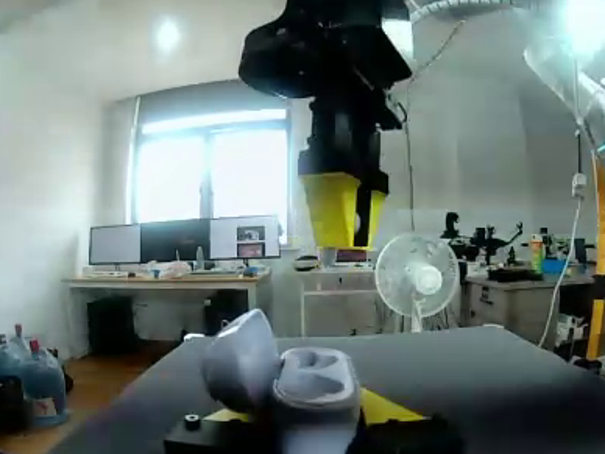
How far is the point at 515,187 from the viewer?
2699 millimetres

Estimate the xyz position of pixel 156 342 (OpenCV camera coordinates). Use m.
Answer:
(-1.439, 1.089, 2.841)

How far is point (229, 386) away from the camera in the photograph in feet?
0.258

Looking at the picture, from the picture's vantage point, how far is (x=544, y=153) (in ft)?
8.630

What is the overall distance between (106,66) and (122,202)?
1.358 m

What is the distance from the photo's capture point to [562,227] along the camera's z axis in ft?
8.427

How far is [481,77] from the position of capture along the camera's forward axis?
276.2 cm

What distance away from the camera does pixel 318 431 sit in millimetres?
76

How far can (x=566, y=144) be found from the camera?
8.407 feet

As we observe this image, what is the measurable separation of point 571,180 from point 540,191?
0.459 metres

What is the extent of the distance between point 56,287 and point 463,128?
12.809 feet

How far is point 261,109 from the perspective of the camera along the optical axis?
9.809 ft

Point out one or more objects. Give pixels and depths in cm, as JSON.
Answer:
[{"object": "case", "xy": [297, 409], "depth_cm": 7.6}]

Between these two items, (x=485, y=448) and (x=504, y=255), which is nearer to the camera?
(x=485, y=448)

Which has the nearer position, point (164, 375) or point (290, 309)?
point (164, 375)

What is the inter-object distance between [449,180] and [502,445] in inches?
114.43

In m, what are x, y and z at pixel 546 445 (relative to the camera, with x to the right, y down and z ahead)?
(0.229, 0.195, 0.190)

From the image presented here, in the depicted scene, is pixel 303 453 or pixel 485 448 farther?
pixel 485 448
